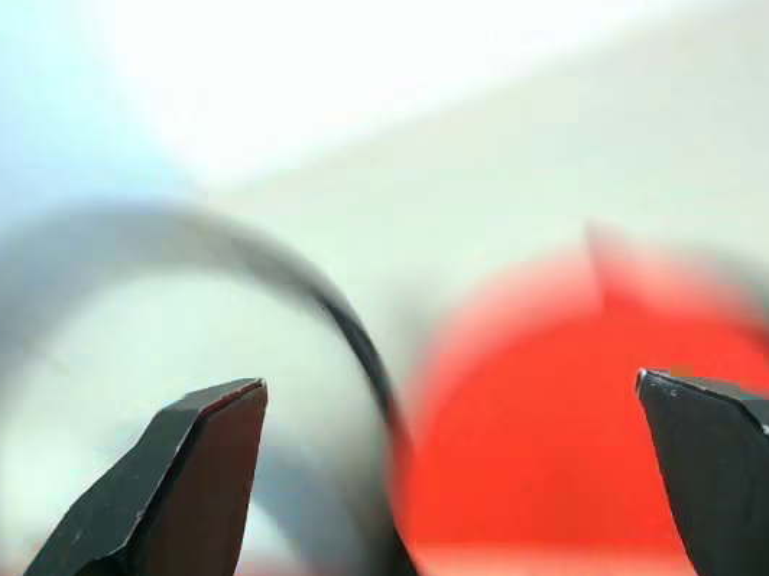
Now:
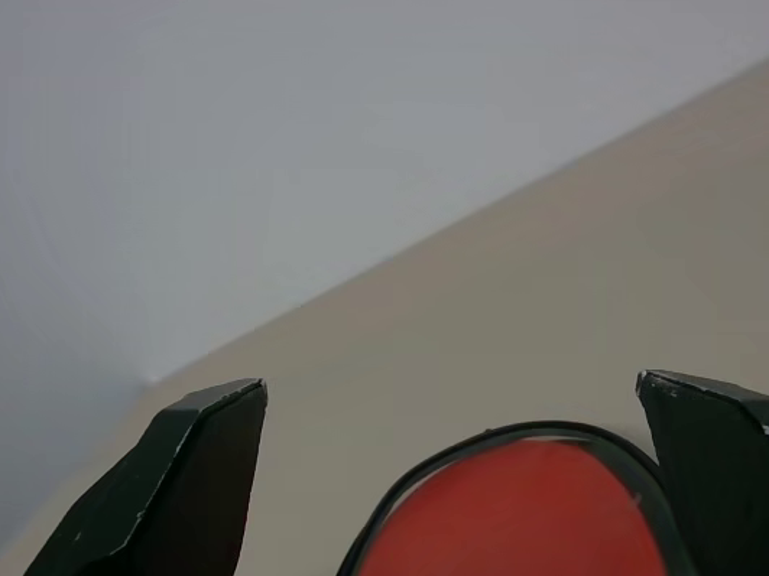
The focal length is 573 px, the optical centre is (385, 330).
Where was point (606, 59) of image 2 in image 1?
out of view
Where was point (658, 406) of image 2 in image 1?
on the gripper
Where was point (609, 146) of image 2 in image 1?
out of view
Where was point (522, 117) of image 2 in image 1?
out of view
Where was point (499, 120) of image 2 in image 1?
out of view
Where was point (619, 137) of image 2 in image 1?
out of view
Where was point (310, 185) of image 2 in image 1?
out of view
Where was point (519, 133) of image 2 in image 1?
out of view
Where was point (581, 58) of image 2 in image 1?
out of view
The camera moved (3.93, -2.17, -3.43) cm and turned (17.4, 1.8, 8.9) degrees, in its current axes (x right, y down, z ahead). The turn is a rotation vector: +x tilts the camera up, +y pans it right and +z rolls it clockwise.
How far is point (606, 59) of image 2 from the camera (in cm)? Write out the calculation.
In image 1: out of view, so can't triangulate
Depth by eye ≈ 54.5 cm
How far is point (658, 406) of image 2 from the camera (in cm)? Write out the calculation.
In image 1: it moves with the camera, so can't triangulate
Depth by eye ≈ 9.8 cm
